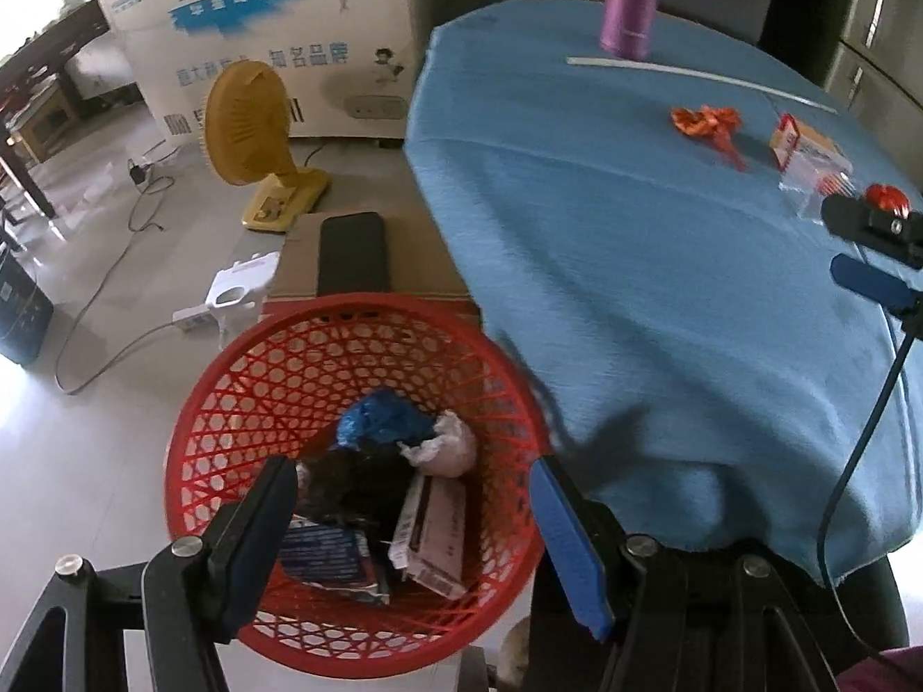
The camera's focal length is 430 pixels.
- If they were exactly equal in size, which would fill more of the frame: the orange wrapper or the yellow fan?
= the orange wrapper
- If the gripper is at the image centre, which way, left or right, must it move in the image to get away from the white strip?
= left
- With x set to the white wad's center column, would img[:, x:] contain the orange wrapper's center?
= yes
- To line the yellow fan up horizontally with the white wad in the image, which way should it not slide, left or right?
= left
